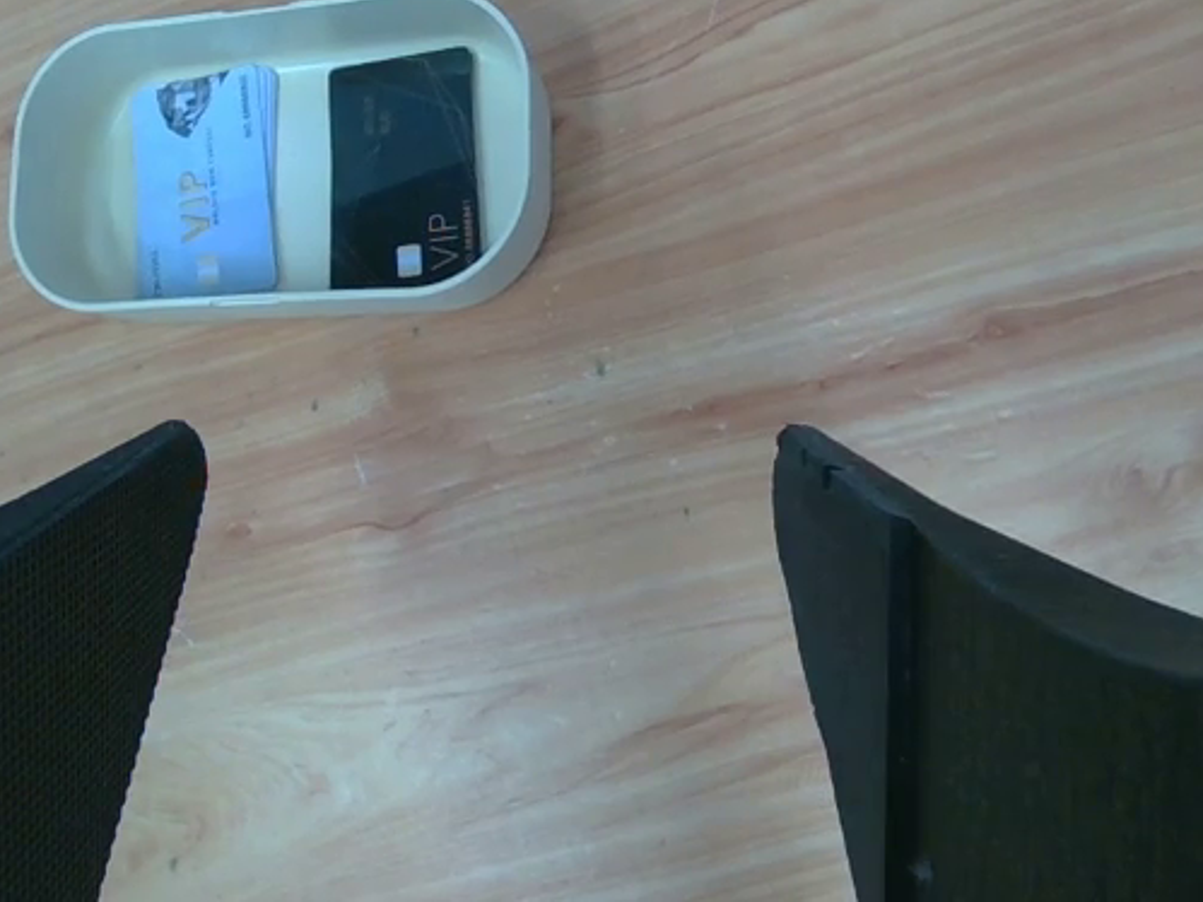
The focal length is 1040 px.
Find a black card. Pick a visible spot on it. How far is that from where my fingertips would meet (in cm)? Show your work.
Where the fingertips would meet: at (486, 454), depth ≈ 14.9 cm
Black card: at (406, 189), depth ≈ 36.4 cm
Ahead = object depth − fingertip depth = 36.4 − 14.9 = 21.5 cm
Right of the fingertips ≈ -3.7 cm
Down from the fingertips ≈ -6.4 cm
Total distance = √(ahead² + right² + down²) = √(21.5² + (-3.7)² + (-6.4)²) = 22.7 cm
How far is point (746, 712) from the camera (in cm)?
31.9
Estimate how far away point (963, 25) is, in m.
0.333
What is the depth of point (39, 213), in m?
0.373
